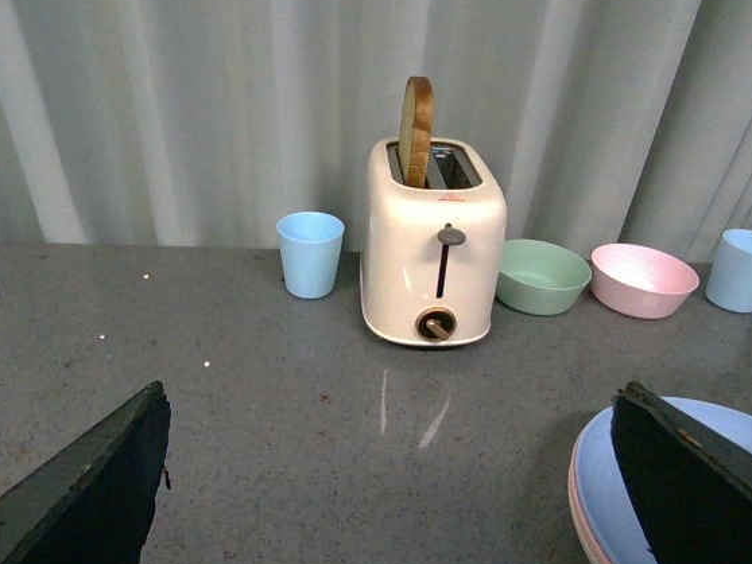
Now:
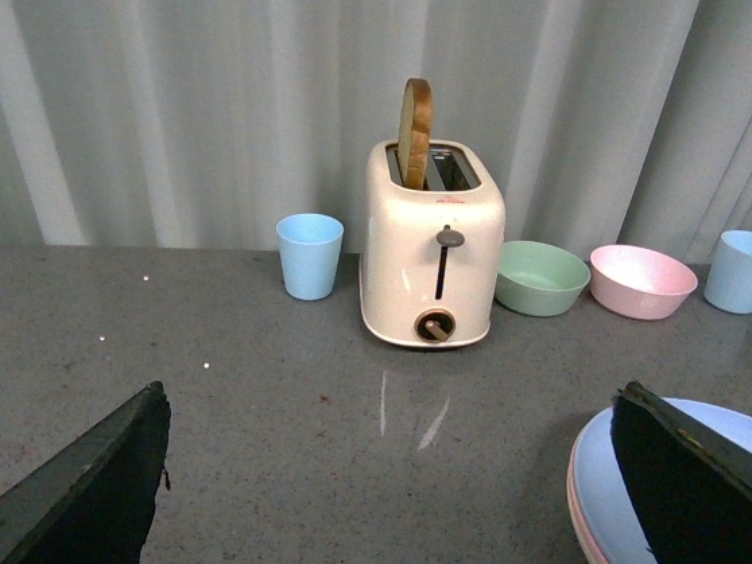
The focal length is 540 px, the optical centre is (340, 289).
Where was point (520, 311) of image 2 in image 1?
[522, 310]
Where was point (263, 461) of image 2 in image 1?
[263, 459]
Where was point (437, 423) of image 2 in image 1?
[438, 422]
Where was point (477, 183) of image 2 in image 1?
[478, 182]
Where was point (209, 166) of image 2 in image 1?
[210, 164]
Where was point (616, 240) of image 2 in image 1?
[617, 238]
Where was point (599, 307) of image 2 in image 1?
[600, 306]
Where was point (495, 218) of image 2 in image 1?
[496, 217]
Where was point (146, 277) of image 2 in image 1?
[146, 276]
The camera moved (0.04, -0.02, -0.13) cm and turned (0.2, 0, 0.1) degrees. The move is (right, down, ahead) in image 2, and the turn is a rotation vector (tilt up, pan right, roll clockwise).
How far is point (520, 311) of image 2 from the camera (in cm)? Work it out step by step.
Match in image 1: (522, 310)
Lens distortion: small
With the camera's turn undone = (522, 310) rotated by (-0.2, 0, -0.1) degrees = (522, 312)
Parallax in x = 522 - 520 = 2 px, too small to triangulate
Depth by eye ~ 63.1 cm
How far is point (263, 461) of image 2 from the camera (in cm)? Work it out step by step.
Match in image 1: (263, 459)
Lens distortion: small
With the camera's turn undone = (263, 459) rotated by (-0.2, 0, -0.1) degrees = (263, 461)
Parallax in x = 263 - 263 = 0 px, too small to triangulate
Depth by eye ~ 43.4 cm
